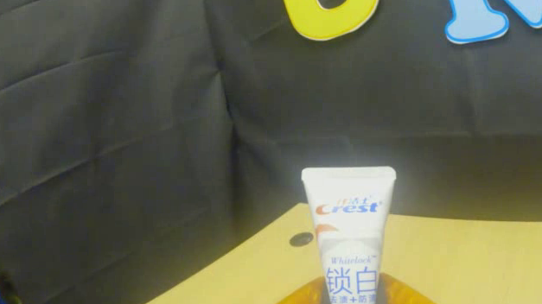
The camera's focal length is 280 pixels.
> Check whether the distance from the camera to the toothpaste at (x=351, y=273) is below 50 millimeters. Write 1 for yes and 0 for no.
0
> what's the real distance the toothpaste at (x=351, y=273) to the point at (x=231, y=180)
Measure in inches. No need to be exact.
35 inches
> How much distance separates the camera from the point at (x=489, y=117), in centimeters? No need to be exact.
33 centimeters
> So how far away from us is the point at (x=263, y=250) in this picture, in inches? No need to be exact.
22 inches
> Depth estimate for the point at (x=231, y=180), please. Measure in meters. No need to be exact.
0.97 meters
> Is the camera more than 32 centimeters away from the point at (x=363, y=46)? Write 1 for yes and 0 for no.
1
